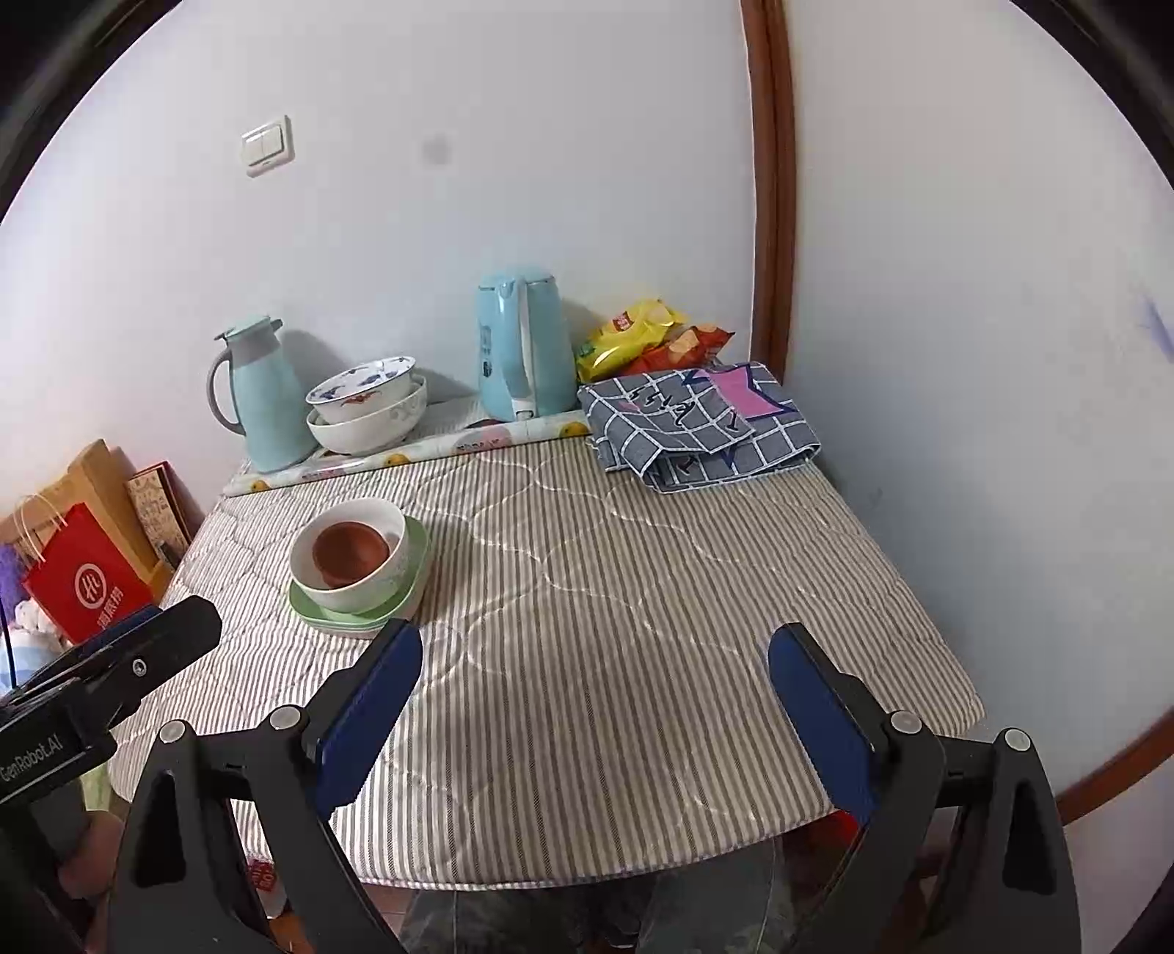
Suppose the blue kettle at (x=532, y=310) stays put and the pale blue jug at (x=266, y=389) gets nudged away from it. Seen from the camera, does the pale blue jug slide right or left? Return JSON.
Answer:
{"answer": "left"}
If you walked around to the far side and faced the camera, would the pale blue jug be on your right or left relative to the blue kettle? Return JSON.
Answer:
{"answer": "right"}
